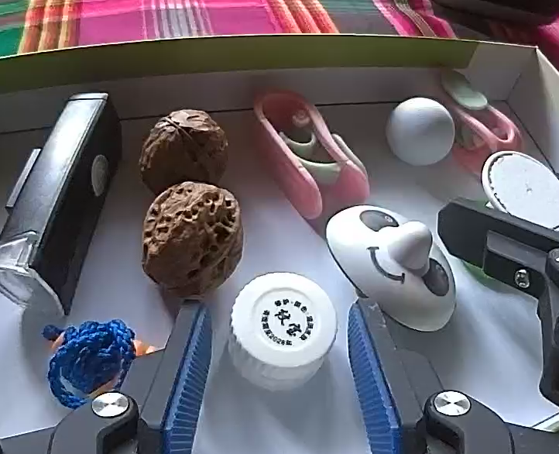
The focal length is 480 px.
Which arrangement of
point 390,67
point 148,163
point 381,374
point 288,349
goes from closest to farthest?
1. point 381,374
2. point 288,349
3. point 148,163
4. point 390,67

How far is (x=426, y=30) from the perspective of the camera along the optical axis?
0.246 m

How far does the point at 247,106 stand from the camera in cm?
18.0

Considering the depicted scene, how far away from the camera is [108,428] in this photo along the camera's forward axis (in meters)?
0.073

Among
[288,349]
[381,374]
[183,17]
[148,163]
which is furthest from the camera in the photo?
[183,17]

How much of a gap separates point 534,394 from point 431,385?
73 mm

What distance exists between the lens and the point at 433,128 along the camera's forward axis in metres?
0.165

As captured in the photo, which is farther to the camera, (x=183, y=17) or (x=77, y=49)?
(x=183, y=17)

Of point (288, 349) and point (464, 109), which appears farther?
point (464, 109)

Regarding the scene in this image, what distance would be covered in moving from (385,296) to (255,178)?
65 mm

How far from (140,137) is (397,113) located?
9.4 centimetres

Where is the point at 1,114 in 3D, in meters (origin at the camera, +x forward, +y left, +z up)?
(0.151, 0.102, 0.040)

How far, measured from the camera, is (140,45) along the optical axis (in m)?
0.148

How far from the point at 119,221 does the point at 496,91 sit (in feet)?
0.590

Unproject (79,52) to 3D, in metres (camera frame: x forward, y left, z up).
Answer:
(0.143, 0.068, 0.058)

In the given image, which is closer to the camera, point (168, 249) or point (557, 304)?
point (557, 304)

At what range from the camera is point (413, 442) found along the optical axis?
7.5 centimetres

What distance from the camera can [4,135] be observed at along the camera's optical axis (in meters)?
0.158

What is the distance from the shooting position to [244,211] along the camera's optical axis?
157 mm

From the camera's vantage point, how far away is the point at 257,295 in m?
0.120

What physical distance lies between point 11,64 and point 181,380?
0.121 meters

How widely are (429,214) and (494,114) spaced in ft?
0.173

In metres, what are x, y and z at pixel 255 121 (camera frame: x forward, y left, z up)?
(0.161, 0.008, 0.036)
